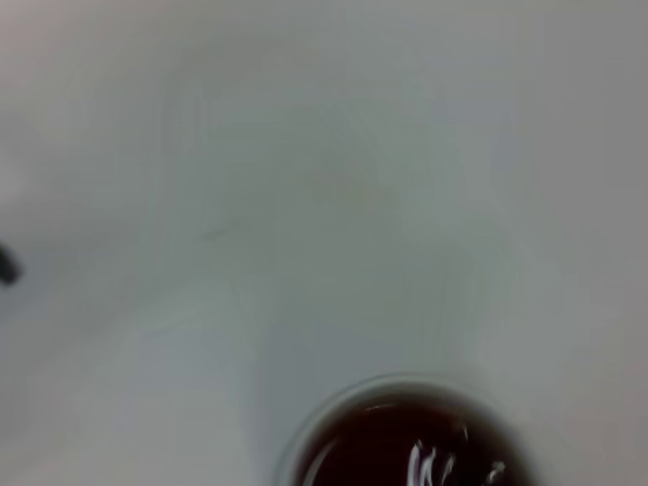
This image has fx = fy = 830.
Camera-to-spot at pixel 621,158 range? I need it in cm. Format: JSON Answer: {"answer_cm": 35.6}
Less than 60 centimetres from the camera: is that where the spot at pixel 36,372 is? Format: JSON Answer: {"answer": true}
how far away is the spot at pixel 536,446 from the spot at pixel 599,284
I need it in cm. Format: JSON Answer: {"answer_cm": 7.1}
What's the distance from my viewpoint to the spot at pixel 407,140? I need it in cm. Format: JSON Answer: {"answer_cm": 36.2}
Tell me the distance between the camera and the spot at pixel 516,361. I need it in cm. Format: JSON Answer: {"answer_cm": 32.8}
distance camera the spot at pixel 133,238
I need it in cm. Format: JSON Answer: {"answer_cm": 35.2}
